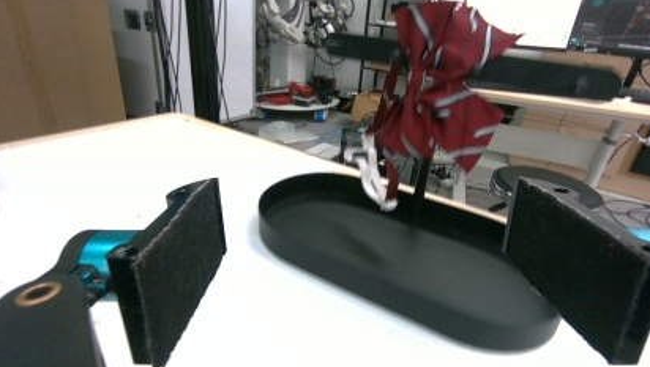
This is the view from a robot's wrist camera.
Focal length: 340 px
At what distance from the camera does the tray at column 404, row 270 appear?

32.1 centimetres.

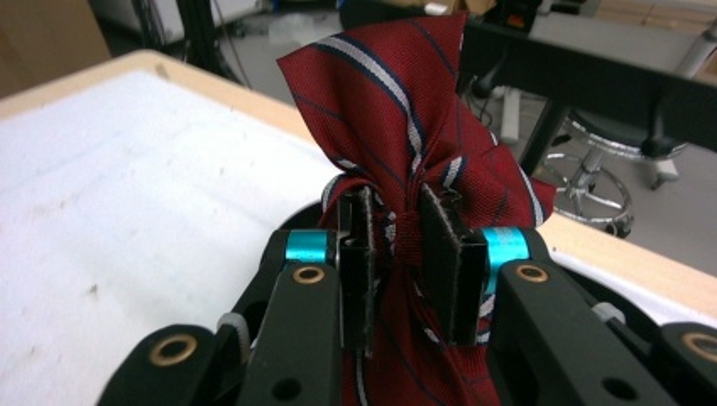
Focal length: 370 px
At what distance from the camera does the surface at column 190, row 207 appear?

34.8 centimetres.

